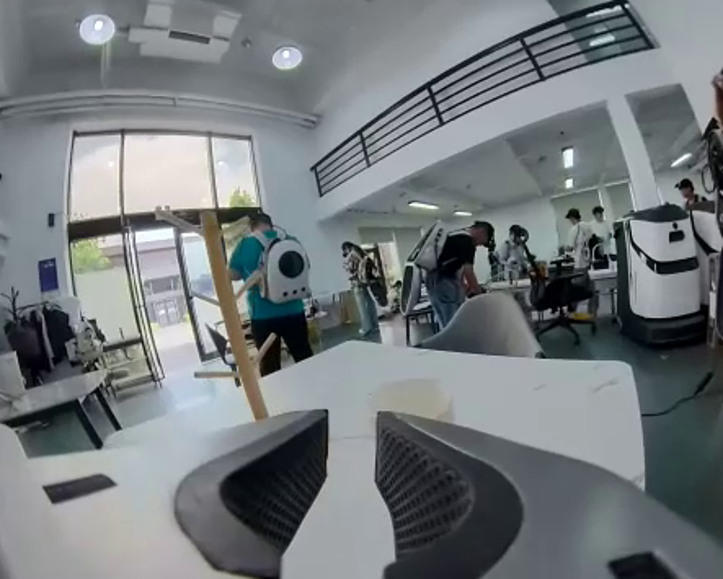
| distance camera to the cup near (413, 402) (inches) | 9 |
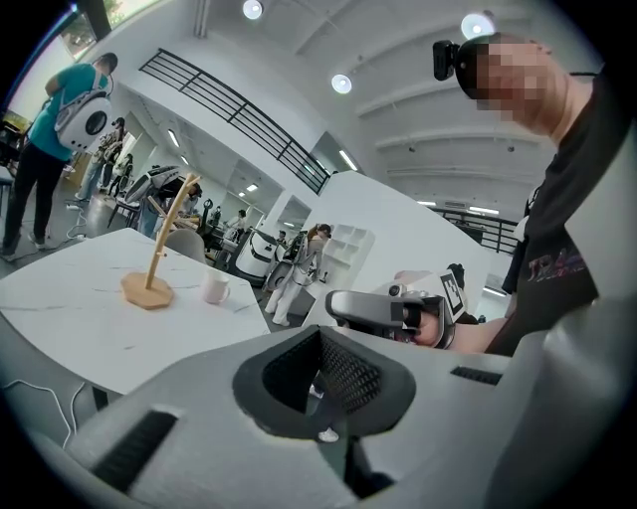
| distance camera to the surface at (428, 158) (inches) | 154 |
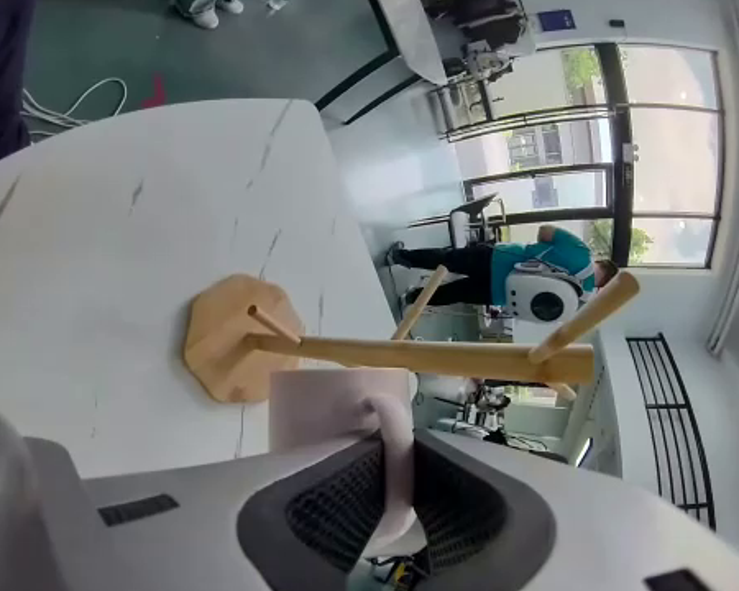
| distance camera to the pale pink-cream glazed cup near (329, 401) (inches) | 4 |
